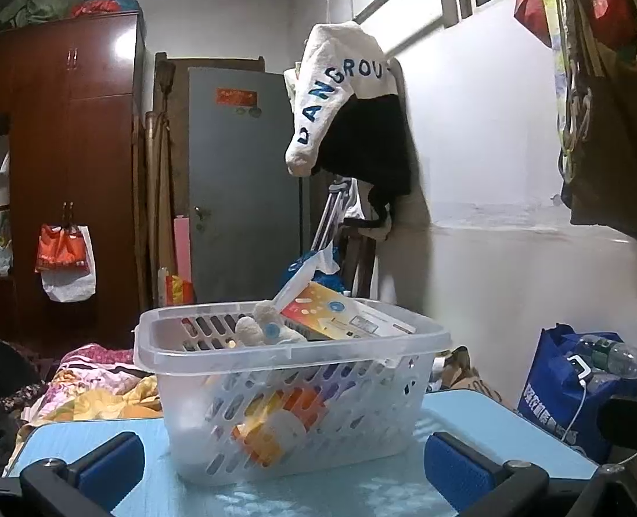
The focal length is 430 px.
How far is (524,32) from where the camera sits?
3.155 ft

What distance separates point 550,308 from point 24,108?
108.72 inches

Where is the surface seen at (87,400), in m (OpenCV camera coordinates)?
(-0.590, 0.346, 0.951)

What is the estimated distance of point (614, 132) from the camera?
1.756ft

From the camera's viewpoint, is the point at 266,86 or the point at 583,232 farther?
the point at 266,86

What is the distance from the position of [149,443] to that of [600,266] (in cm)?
90.9

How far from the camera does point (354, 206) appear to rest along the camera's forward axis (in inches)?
67.26

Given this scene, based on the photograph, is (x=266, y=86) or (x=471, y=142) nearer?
(x=471, y=142)

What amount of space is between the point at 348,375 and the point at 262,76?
9.445 feet

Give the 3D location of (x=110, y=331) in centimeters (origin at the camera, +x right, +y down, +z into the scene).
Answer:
(-122.7, 39.9, 232.1)

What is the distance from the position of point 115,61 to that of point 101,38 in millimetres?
207

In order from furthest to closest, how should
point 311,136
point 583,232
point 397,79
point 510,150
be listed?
point 397,79
point 311,136
point 510,150
point 583,232

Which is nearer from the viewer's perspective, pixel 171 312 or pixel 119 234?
pixel 171 312

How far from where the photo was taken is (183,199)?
2.766m

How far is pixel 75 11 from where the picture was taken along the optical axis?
2.103 metres

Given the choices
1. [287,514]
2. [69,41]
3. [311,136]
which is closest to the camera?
[287,514]

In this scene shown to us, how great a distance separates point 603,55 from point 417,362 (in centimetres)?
61.6

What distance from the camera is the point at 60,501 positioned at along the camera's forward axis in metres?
0.065

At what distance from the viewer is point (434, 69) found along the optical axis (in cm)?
138.4

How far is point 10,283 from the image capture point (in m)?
2.120

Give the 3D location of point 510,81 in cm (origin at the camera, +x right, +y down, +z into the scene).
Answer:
(52.7, -50.7, 104.3)

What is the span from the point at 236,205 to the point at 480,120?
195.1cm

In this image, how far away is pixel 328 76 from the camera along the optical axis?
4.551ft
